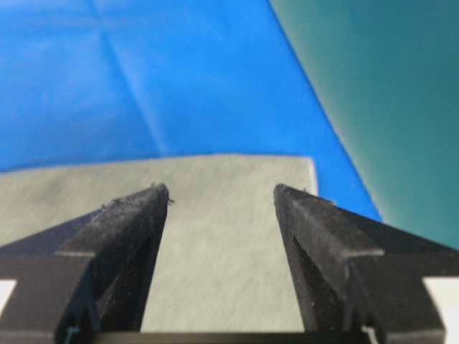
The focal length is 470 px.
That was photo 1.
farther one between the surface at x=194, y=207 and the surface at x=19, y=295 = The surface at x=194, y=207.
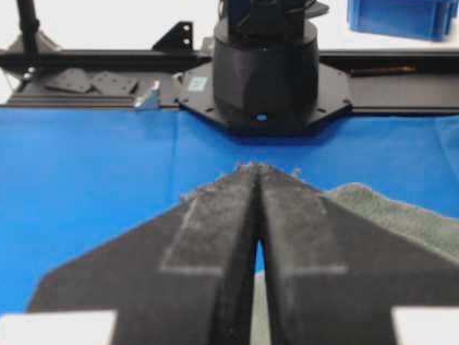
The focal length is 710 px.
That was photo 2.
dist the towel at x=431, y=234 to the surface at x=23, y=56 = 59.4 centimetres.
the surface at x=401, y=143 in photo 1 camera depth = 39.6 centimetres.
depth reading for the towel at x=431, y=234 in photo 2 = 58.0 centimetres.
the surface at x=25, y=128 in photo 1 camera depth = 35.4 centimetres.
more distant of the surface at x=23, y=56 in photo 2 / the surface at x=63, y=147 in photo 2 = The surface at x=23, y=56 in photo 2.
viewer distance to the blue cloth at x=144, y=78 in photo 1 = 39.0 centimetres.
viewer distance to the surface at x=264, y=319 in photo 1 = 33.7 centimetres.
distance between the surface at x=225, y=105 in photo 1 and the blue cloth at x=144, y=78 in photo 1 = 7.1 centimetres.
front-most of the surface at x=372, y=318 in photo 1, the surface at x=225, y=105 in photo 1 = The surface at x=372, y=318 in photo 1.
